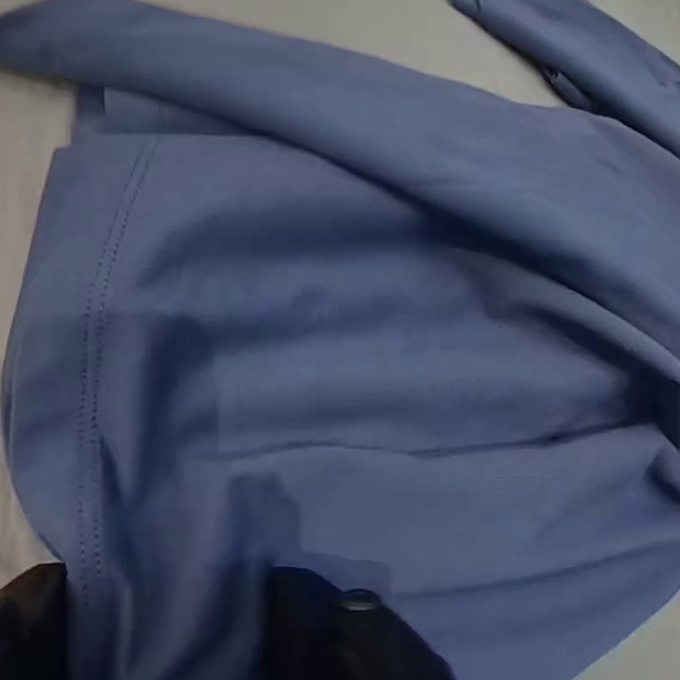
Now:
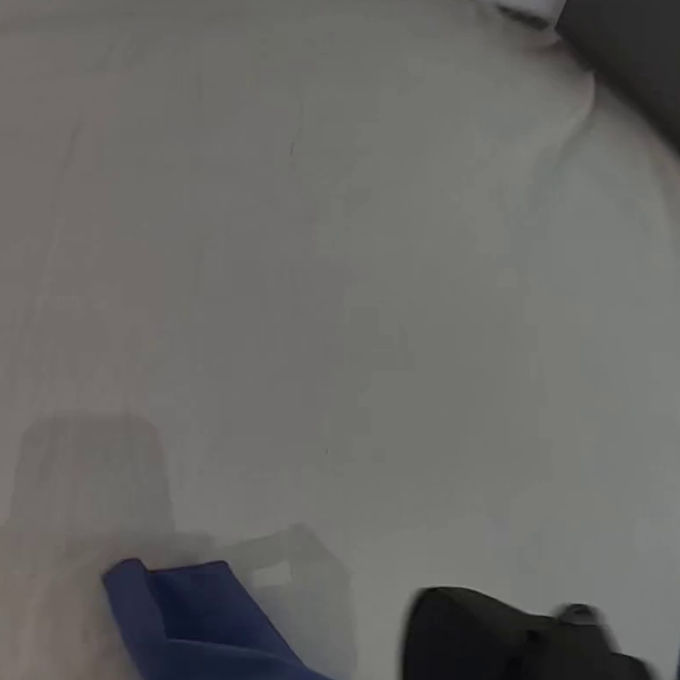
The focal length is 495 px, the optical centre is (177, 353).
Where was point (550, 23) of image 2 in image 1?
out of view
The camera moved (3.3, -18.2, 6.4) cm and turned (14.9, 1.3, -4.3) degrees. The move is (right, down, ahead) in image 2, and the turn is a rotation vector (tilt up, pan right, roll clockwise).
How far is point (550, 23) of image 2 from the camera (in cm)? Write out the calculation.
Match in image 1: out of view, so can't triangulate
Estimated depth ≈ 78.2 cm
